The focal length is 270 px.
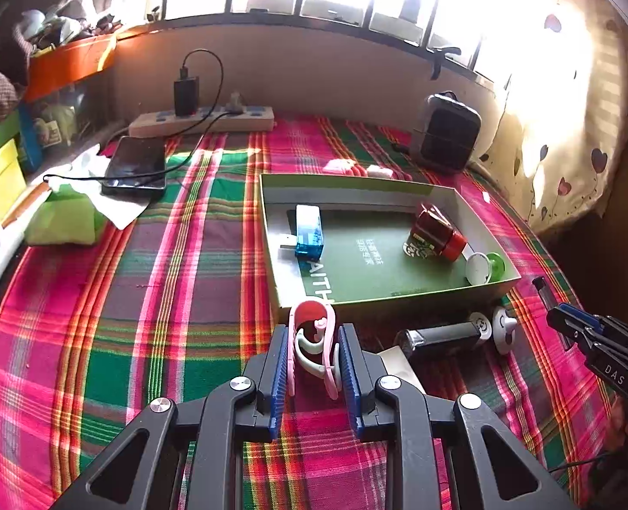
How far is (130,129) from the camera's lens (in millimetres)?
328

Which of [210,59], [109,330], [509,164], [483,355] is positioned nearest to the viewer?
[109,330]

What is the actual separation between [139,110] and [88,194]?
0.41 meters

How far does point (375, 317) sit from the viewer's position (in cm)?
17.3

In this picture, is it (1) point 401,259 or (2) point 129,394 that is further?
(1) point 401,259

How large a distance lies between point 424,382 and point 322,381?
0.07 m

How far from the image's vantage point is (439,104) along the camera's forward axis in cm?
34.3

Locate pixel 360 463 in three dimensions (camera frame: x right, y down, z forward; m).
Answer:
(0.027, 0.120, 0.117)

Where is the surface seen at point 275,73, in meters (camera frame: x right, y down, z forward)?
(-0.075, -0.362, 0.436)

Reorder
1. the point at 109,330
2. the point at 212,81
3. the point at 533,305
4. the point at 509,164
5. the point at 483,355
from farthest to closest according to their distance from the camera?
the point at 509,164, the point at 212,81, the point at 533,305, the point at 483,355, the point at 109,330

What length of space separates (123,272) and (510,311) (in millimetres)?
368

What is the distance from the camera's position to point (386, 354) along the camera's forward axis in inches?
5.93

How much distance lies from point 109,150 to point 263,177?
319mm

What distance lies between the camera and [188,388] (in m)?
0.13

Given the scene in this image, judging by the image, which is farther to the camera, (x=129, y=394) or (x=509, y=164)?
(x=509, y=164)

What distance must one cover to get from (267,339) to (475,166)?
1.859 feet

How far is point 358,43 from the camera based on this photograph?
0.40m

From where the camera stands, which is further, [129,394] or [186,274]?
[186,274]

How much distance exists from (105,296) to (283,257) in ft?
0.49

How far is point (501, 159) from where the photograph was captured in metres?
0.53

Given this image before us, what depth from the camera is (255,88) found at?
0.45m

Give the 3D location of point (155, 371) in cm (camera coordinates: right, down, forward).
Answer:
(-10.0, 7.2, 13.3)

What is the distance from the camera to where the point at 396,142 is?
48.2 cm
